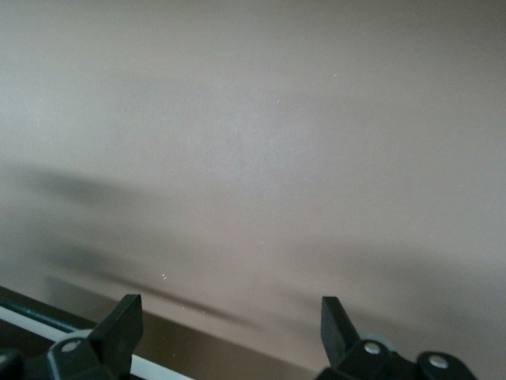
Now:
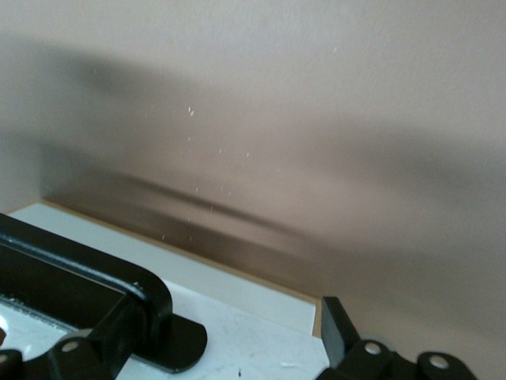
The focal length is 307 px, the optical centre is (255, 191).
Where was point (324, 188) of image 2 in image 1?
[260, 344]
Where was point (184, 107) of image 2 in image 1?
[160, 274]
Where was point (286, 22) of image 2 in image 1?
[230, 225]
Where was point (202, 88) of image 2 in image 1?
[173, 262]
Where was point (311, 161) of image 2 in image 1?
[250, 321]
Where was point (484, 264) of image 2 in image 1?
out of view
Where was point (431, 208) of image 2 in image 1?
hidden
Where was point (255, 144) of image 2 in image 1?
[210, 305]
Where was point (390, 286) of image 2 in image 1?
out of view
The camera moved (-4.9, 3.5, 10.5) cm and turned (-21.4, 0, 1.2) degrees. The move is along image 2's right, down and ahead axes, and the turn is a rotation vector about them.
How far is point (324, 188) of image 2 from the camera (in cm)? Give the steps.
In image 1: (260, 344)
Lens distortion: small
Without the rotation = (260, 344) rotated by (21.4, 0, -1.2) degrees = (261, 218)
Parallax in x = 261 − 324 = -63 px
Pixels from centre = 261 − 255 = 6 px
Depth = (focal length × move right − pixels from centre × move ahead) ÷ parallax = (307 × (-4.9) − 6 × 10.5) ÷ (-63) = (-1504.3 − 63) ÷ (-63) = -1567.3 ÷ (-63) = 24.9 cm
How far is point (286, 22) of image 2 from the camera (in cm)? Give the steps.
In image 1: (230, 225)
Lens distortion: small
Without the rotation = (230, 225) rotated by (21.4, 0, -1.2) degrees = (229, 109)
Parallax in y = 109 − 22 = 87 px
Pixels from centre = 109 − 191 = -82 px
Depth = (focal length × move down − pixels from centre × move ahead) ÷ parallax = (307 × 3.5 − (-82) × 10.5) ÷ 87 = (1074.5 − (-861)) ÷ 87 = 1935.5 ÷ 87 = 22.2 cm
